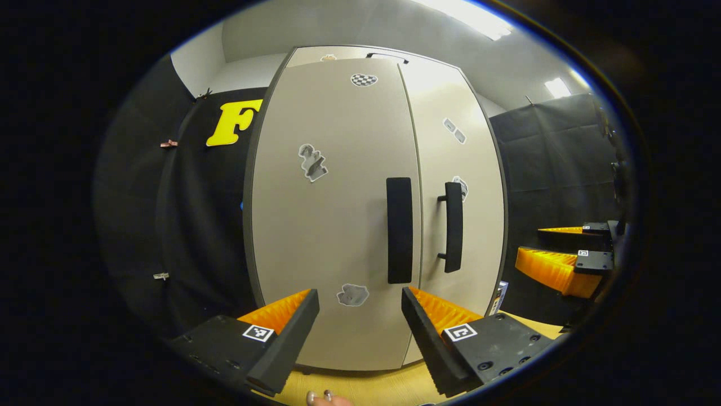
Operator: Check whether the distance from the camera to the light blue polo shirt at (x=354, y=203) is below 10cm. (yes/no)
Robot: not in frame
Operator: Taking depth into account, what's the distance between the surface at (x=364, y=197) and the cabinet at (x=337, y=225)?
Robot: 5.9cm
